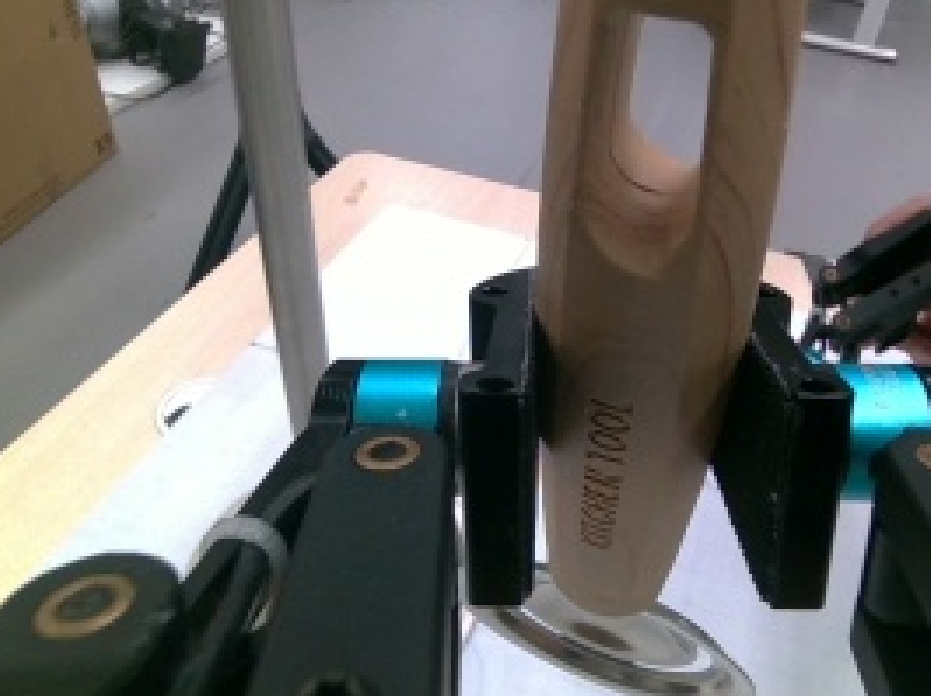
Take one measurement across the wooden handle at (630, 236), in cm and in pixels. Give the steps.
Actual size ~ 2.5 cm
Endpoints: (539, 225), (762, 253)
Size in pixels = sqrt((762 - 539)**2 + (253 - 225)**2) = 225 px
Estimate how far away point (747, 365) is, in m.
0.089
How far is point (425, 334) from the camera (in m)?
0.528
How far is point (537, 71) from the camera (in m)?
2.502
